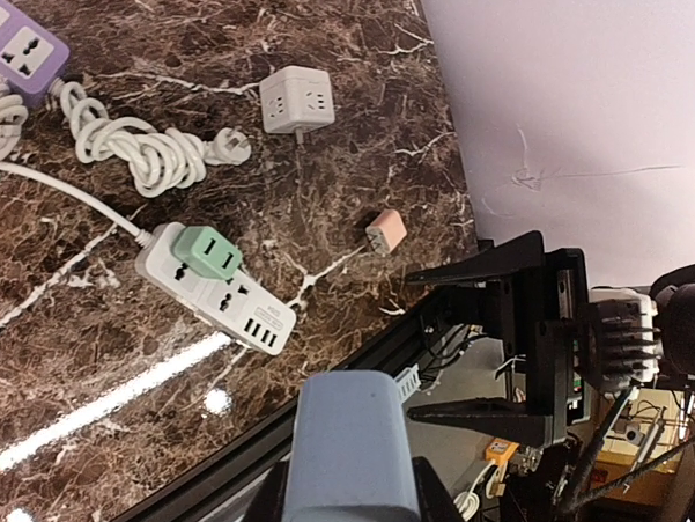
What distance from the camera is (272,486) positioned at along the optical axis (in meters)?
0.077

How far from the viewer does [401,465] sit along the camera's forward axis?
7.3 centimetres

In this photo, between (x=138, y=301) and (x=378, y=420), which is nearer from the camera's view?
(x=378, y=420)

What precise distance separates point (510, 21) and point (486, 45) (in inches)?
2.76

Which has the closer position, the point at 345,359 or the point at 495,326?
the point at 345,359

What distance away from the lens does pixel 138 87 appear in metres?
0.292

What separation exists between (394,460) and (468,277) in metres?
0.149

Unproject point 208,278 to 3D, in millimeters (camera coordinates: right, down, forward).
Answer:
(-108, 13, 298)

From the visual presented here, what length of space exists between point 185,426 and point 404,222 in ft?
1.292

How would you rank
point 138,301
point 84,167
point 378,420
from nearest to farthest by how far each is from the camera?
point 378,420 → point 84,167 → point 138,301

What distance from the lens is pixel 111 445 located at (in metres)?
0.273

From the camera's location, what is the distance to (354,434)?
3.18 inches

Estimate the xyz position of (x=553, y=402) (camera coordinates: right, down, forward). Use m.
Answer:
(0.112, 0.076, 0.186)

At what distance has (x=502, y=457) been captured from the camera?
0.780 meters

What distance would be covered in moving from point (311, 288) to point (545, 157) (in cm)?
51.6

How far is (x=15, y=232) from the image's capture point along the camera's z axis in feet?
0.736

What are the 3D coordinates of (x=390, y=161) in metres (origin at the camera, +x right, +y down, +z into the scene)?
(0.060, -0.139, 0.544)

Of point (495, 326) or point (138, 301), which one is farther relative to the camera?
point (495, 326)

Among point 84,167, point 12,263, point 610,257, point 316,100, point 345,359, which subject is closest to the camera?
point 12,263

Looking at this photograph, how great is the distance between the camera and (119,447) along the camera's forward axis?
0.913 feet

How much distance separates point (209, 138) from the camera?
0.347 meters

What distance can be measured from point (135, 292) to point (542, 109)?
0.698 m

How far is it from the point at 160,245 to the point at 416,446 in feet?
1.683
